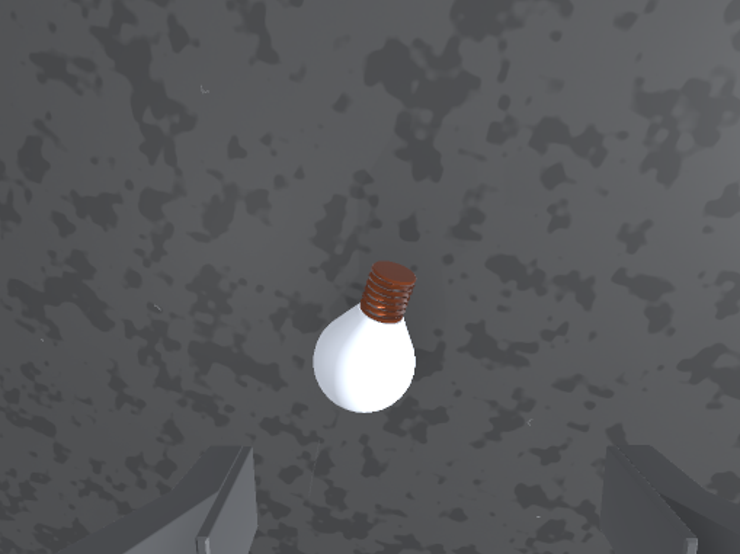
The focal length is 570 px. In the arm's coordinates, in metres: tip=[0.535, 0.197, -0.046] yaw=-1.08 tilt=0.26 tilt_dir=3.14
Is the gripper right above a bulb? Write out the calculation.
Bulb: pixel (370, 345)
Spot straight below the gripper: (434, 385)
Offset right in the image: about -0.016 m
Offset up in the image: about 0.025 m
Image right, in the arm's axes = (cos(yaw), sin(yaw)) = (cos(-1.08), sin(-1.08)) = (0.471, -0.882)
Image up, in the arm's axes = (-sin(yaw), cos(yaw)) = (0.882, 0.471)
Move = offset right * image right + offset up * image up = -0.016 * (0.471, -0.882) + 0.025 * (0.882, 0.471) = (0.015, 0.026) m
Target = tip + move = (0.535, 0.197) + (0.015, 0.026) = (0.550, 0.223) m
Length of the move = sqrt(0.015^2 + 0.026^2) = 0.030 m
Lined up (within 0.02 m)? 0.030 >= 0.02, so no
